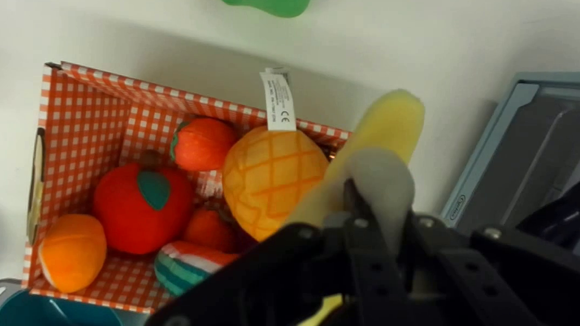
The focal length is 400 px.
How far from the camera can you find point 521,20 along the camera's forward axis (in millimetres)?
372

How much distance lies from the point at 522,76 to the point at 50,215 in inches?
16.16

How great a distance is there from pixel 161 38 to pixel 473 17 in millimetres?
289

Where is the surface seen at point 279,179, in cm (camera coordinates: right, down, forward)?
(-0.7, 1.1, 26.9)

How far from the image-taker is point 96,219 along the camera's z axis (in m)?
0.321

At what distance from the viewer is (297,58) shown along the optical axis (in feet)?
1.216

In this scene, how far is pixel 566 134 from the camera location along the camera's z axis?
0.300 m

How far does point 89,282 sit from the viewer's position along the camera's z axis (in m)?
0.308

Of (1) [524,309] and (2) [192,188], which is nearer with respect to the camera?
(1) [524,309]

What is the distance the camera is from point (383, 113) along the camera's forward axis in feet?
0.579

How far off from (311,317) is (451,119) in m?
0.324

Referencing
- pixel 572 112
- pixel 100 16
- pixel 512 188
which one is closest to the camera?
pixel 572 112

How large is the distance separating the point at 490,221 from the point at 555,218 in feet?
0.376

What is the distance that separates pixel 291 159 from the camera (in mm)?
271

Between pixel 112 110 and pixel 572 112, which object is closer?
pixel 572 112

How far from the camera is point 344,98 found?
383 millimetres

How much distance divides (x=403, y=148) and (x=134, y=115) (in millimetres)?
285

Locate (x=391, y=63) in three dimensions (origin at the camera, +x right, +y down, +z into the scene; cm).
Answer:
(9.7, -9.5, 37.6)

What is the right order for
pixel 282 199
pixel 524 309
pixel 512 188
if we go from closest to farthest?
1. pixel 524 309
2. pixel 282 199
3. pixel 512 188

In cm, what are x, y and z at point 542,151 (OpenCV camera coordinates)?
(20.0, -0.9, 31.3)

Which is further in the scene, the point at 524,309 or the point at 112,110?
the point at 112,110

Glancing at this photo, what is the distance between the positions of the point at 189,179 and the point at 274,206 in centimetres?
14.8

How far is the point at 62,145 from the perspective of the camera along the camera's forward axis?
11.98 inches
